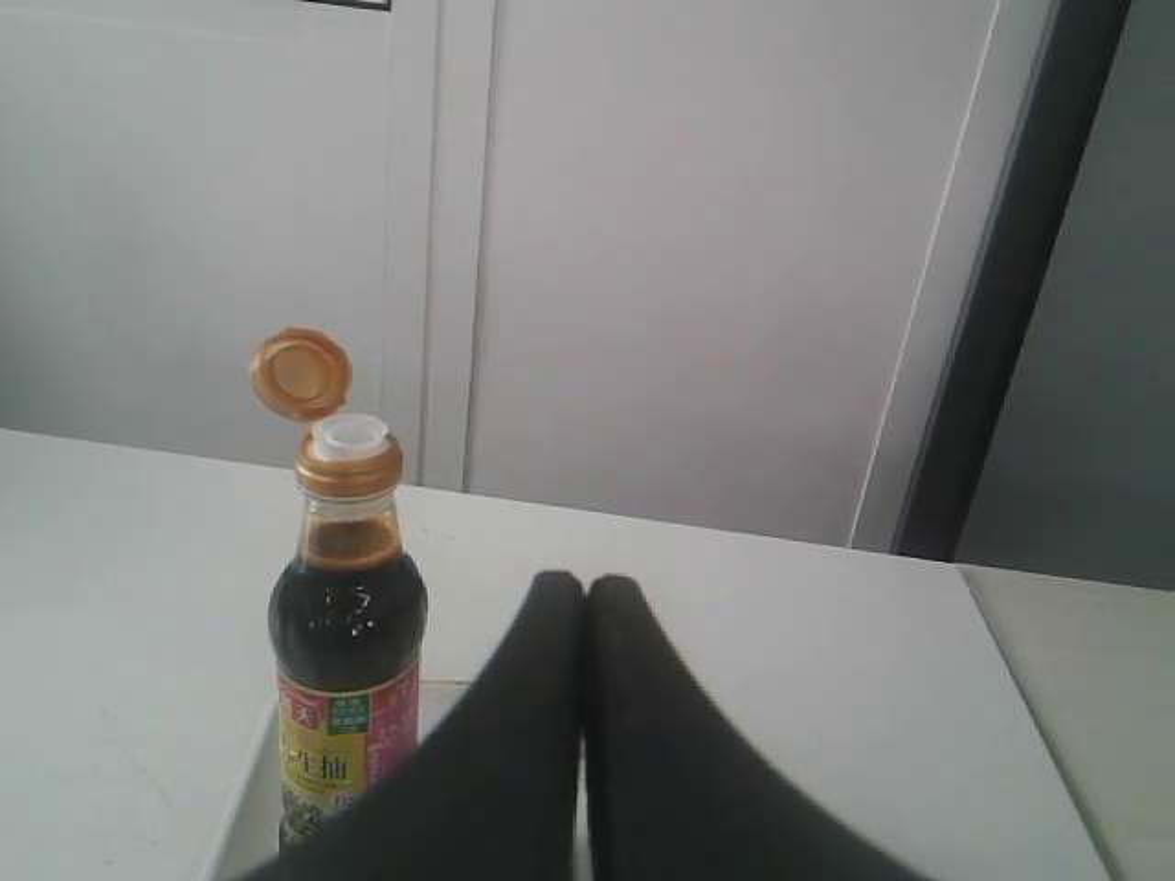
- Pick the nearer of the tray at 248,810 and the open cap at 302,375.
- I'd say the open cap.
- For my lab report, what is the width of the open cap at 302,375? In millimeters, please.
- Best guess: 39 mm.
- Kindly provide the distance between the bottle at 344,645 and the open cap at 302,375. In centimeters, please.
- Somewhere around 11.0 cm.
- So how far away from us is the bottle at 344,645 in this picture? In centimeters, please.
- Depth: 36.5 cm.
